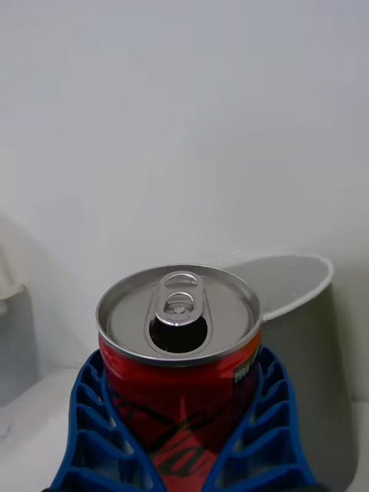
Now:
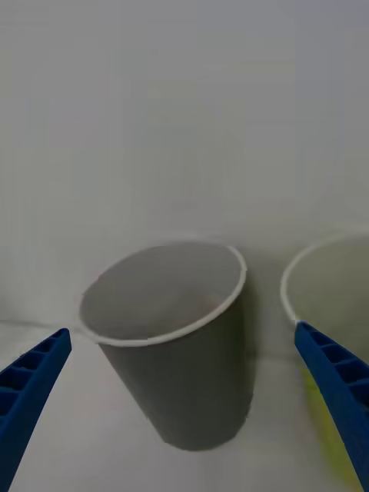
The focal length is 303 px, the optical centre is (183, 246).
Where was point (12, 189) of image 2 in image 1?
[100, 228]
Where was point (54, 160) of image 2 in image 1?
[138, 195]
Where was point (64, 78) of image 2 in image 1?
[151, 123]
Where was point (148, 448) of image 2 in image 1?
out of view
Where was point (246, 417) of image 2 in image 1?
[356, 475]
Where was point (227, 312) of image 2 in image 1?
[320, 302]
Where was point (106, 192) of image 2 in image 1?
[183, 218]
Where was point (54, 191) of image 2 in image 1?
[136, 224]
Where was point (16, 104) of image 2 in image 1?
[111, 152]
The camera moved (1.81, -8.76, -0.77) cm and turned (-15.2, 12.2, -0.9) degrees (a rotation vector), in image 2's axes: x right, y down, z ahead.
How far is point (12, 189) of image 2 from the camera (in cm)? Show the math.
Same point in image 1: (100, 228)
Lens distortion: small
With the camera's turn undone = (100, 228) rotated by (15.2, -12.2, 0.9) degrees = (19, 136)
Disparity in y = 136 - 189 = -53 px
Pixels from centre = 136 - 246 = -110 px
Depth = (focal length * move down - pixels from centre * move ahead) / disparity = (303 * (-8.76) - (-110) * (-0.77)) / (-53) = (-2654.28 - 84.7) / (-53) = -2738.98 / (-53) = 51.7 cm
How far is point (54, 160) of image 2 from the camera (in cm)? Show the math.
Same point in image 1: (138, 195)
Lens distortion: small
With the camera's turn undone = (138, 195) rotated by (15.2, -12.2, 0.9) degrees = (63, 99)
Disparity in y = 99 - 160 = -61 px
Pixels from centre = 99 - 246 = -147 px
Depth = (focal length * move down - pixels from centre * move ahead) / disparity = (303 * (-8.76) - (-147) * (-0.77)) / (-61) = (-2654.28 - 113.19) / (-61) = -2767.47 / (-61) = 45.4 cm
